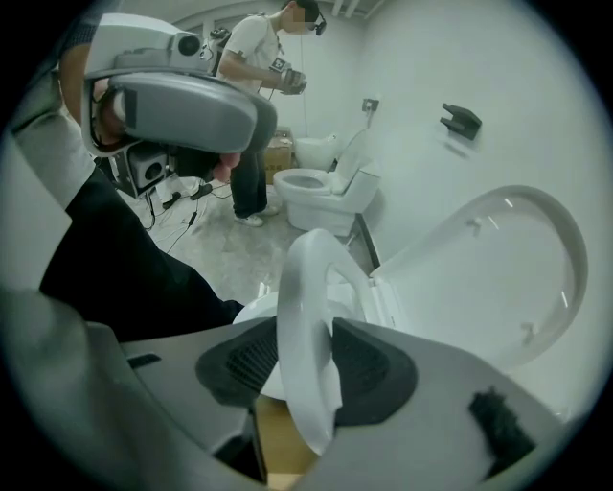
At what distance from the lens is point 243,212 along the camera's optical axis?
108.9 centimetres

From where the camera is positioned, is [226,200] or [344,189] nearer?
[344,189]

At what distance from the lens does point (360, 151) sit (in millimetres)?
740

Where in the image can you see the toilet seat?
(306,321)

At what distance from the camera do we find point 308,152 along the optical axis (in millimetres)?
1666

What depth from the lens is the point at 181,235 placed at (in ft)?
3.337

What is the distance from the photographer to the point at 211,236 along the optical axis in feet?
3.447

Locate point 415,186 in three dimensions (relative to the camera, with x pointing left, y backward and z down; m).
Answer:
(-0.607, -0.674, -0.333)

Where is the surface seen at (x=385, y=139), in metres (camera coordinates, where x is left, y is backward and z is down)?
(-0.610, -0.904, -0.831)

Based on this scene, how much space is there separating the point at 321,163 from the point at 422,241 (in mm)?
1749

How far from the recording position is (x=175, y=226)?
3.505 ft

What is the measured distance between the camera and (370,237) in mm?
1156

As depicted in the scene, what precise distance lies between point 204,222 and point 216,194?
18.05 inches

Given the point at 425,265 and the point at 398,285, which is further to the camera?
the point at 398,285

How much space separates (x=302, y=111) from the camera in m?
1.722

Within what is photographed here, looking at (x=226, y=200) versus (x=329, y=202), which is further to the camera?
(x=226, y=200)

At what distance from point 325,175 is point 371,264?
0.778 metres

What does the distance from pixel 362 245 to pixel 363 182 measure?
1.825ft
